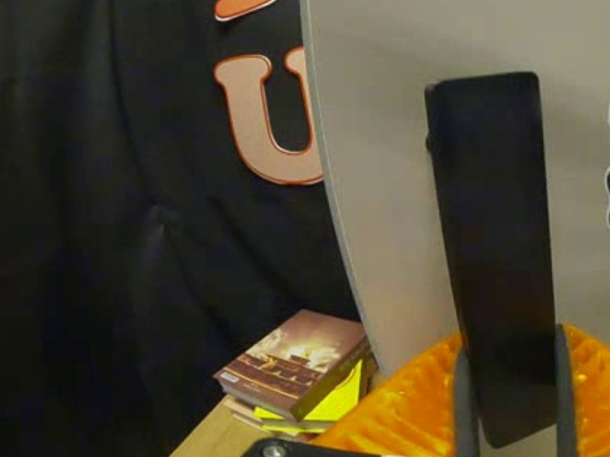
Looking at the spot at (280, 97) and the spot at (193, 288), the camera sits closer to the spot at (280, 97).
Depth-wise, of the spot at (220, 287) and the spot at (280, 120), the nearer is the spot at (280, 120).
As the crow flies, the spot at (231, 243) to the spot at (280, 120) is 28 cm.
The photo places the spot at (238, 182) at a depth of 86 cm.
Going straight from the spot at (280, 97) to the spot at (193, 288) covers 47 cm.
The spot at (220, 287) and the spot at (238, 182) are 23 cm apart.
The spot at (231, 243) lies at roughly 89 cm from the camera.
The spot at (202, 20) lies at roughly 80 cm from the camera.
